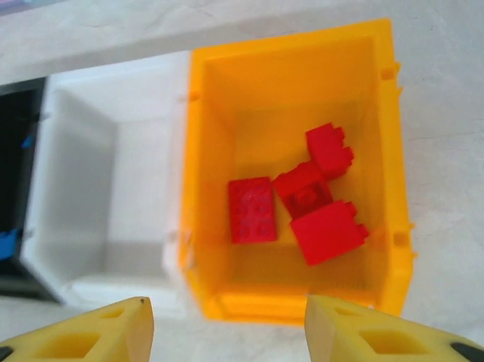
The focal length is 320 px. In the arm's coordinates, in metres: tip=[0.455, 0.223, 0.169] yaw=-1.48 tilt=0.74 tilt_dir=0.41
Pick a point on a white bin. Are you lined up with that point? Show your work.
White bin: pixel (106, 185)
Spot straight below the gripper: (277, 288)
Offset right in the image ≈ -0.155 m
Offset up in the image ≈ 0.088 m
Image right, in the arm's axes = (cos(yaw), sin(yaw)) = (cos(-1.48), sin(-1.48)) = (0.091, -0.996)
Image up, in the arm's axes = (-sin(yaw), cos(yaw)) = (0.996, 0.091)
Move = offset right × image right + offset up × image up = -0.155 × (0.091, -0.996) + 0.088 × (0.996, 0.091) = (0.074, 0.162) m
Target = tip + move = (0.455, 0.223) + (0.074, 0.162) = (0.529, 0.385) m
Distance to move = √(0.074² + 0.162²) = 0.178 m
Lined up (within 0.02 m)? 0.178 ≥ 0.02, so no
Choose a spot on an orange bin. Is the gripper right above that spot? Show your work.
Orange bin: pixel (211, 120)
Spot straight below the gripper: (277, 288)
Offset right in the image ≈ -0.036 m
Offset up in the image ≈ 0.110 m
Image right, in the arm's axes = (cos(yaw), sin(yaw)) = (cos(-1.48), sin(-1.48)) = (0.091, -0.996)
Image up, in the arm's axes = (-sin(yaw), cos(yaw)) = (0.996, 0.091)
Move = offset right × image right + offset up × image up = -0.036 × (0.091, -0.996) + 0.110 × (0.996, 0.091) = (0.106, 0.046) m
Target = tip + move = (0.455, 0.223) + (0.106, 0.046) = (0.561, 0.269) m
Distance to move = √(0.106² + 0.046²) = 0.116 m
Lined up (within 0.02 m)? 0.116 ≥ 0.02, so no
